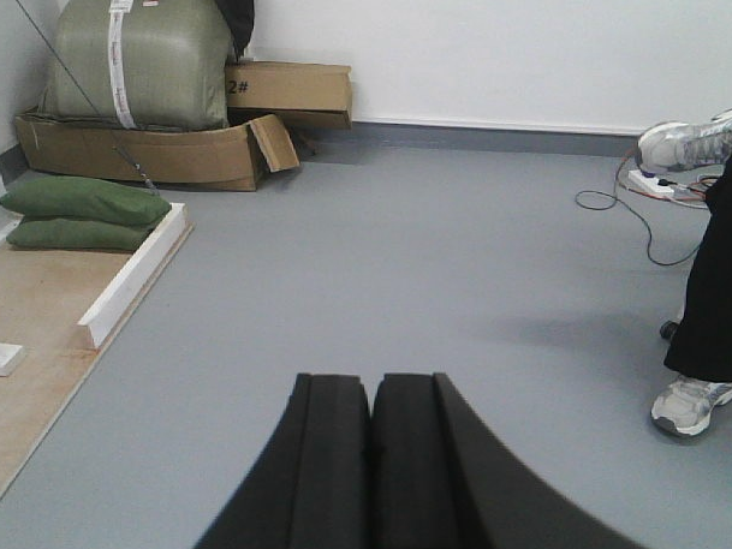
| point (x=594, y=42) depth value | 241 cm. |
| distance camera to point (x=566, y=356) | 154 cm. |
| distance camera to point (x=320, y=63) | 259 cm. |
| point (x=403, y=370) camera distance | 144 cm. |
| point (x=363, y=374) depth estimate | 145 cm. |
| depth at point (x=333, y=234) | 206 cm. |
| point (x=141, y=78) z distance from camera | 210 cm. |
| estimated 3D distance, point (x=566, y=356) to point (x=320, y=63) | 170 cm. |
